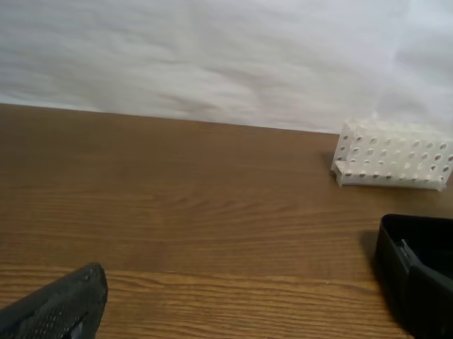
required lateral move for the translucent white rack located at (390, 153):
right
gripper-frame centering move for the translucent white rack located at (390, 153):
right: 194 millimeters / down: 105 millimeters
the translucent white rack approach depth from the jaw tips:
354 millimeters
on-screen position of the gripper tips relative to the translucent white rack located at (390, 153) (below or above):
below
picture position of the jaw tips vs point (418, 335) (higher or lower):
higher
